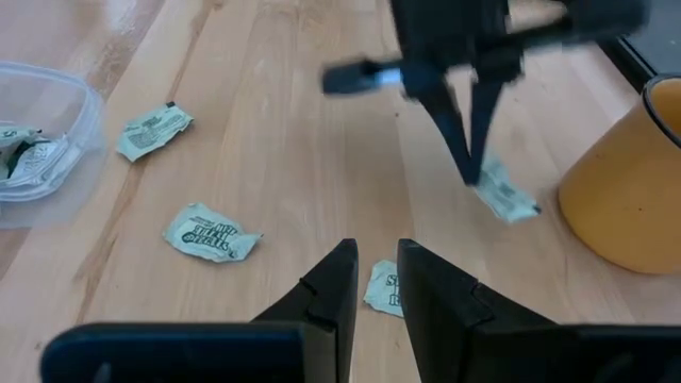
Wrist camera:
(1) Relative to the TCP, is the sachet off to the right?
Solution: Yes
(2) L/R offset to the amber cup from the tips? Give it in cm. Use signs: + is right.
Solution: 16.7
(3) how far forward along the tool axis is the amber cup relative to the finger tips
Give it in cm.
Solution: 10.0
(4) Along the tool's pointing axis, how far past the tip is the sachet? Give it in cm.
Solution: 11.1
